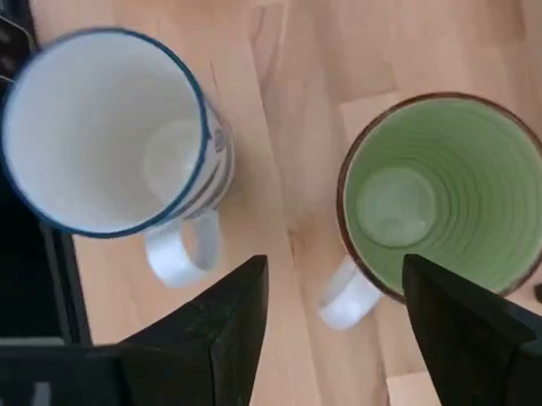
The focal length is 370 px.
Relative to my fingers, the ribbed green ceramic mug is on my right.
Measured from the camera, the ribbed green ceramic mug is 8.8 inches away.
